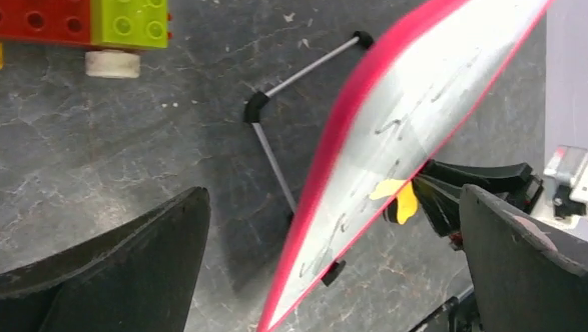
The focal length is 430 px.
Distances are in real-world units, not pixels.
Determine the distance from the spot at (430, 205) to the spot at (547, 324). 36.6 centimeters.
Is the spot at (394, 251) further away from the camera than the spot at (466, 305)? Yes or no? No.
Please compute the straight-line distance between the spot at (394, 251) and the spot at (165, 120). 29.2 centimeters.
